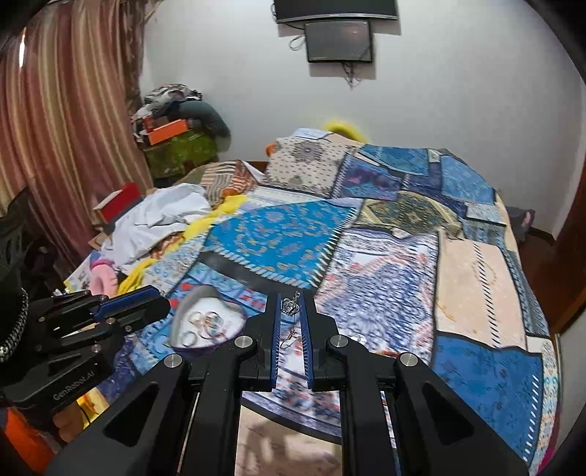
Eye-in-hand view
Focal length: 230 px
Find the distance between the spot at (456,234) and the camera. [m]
Approximately 0.357 m

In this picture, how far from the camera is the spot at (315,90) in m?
Approximately 1.209 m

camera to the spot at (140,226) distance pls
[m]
Approximately 0.709 m

